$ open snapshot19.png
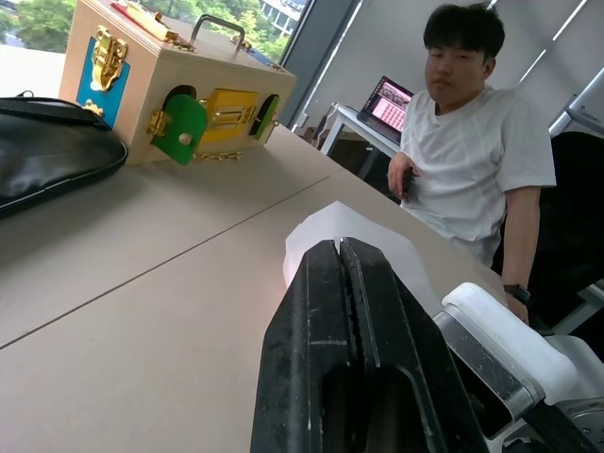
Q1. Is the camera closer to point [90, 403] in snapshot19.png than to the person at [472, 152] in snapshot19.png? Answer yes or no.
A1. Yes.

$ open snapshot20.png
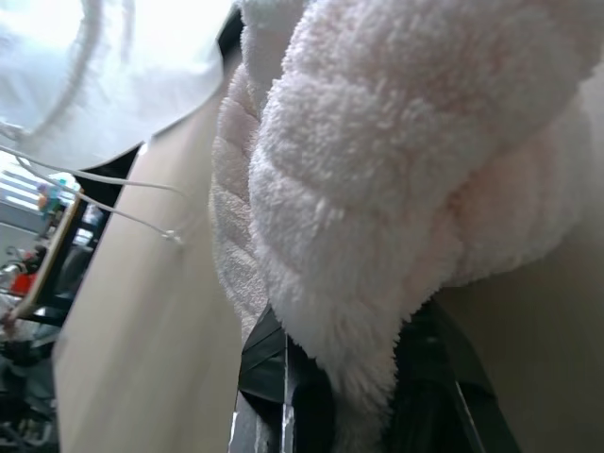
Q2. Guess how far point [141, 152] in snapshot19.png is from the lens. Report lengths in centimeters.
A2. About 41.0 cm.

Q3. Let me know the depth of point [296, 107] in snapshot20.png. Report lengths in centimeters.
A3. About 5.8 cm.

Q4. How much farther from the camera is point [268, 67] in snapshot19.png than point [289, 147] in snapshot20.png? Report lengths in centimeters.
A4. 46.6 cm.

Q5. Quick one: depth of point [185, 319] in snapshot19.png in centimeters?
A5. About 27.9 cm.

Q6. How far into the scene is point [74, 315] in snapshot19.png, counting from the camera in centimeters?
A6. About 23.8 cm.

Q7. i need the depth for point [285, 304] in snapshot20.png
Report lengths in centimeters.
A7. About 6.0 cm.

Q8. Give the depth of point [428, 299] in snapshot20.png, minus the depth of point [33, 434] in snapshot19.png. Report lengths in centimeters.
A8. -11.7 cm.

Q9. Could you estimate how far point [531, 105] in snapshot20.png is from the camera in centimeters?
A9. About 6.0 cm.

